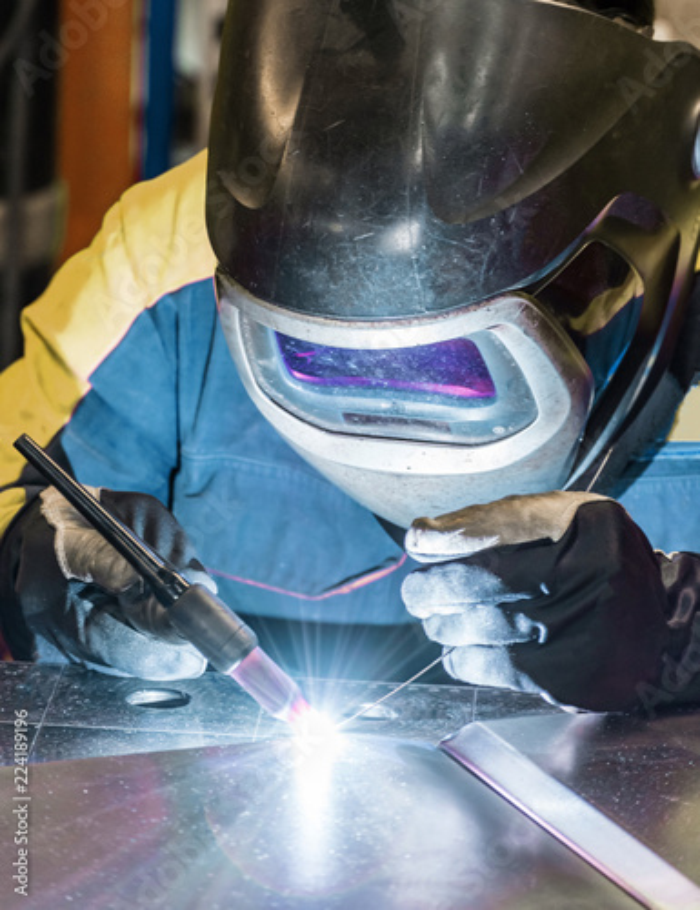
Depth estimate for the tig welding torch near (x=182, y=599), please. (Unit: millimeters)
862

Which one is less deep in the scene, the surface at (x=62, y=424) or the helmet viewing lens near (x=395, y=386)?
helmet viewing lens near (x=395, y=386)

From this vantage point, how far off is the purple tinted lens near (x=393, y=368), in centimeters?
96.0

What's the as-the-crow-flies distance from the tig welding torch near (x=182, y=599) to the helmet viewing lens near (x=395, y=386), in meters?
0.179

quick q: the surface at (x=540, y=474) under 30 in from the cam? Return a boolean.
false

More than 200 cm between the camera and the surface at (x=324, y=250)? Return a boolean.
false

